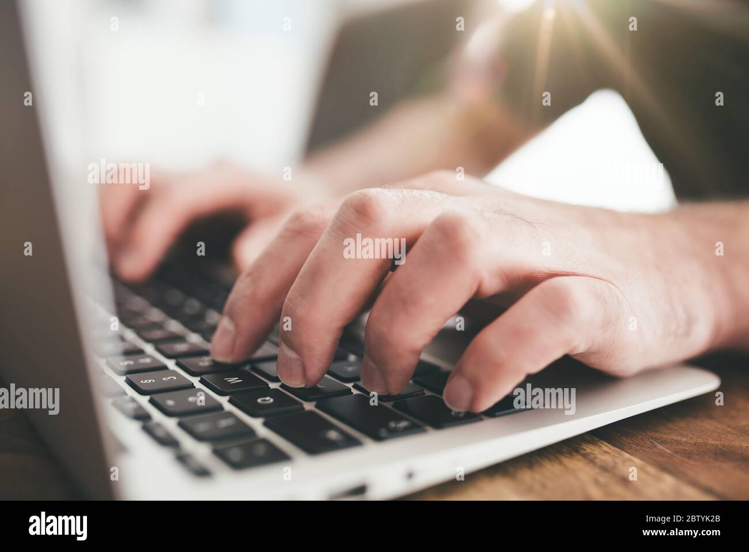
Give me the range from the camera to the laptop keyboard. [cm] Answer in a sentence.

The camera sees the laptop keyboard at a depth of 20.1 centimeters.

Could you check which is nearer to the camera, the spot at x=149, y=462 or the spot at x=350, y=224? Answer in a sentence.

Between the spot at x=149, y=462 and the spot at x=350, y=224, the one more in the foreground is the spot at x=149, y=462.

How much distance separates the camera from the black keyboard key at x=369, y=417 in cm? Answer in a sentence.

Looking through the camera, the black keyboard key at x=369, y=417 is about 18.2 centimeters away.

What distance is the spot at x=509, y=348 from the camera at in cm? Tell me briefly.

The spot at x=509, y=348 is at a depth of 18.7 centimeters.

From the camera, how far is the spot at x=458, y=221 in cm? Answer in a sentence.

In this image, the depth of the spot at x=458, y=221 is roughly 19.5 centimeters.

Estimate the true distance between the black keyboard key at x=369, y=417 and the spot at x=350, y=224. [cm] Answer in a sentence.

Taking depth into account, the black keyboard key at x=369, y=417 and the spot at x=350, y=224 are 5.5 centimeters apart.

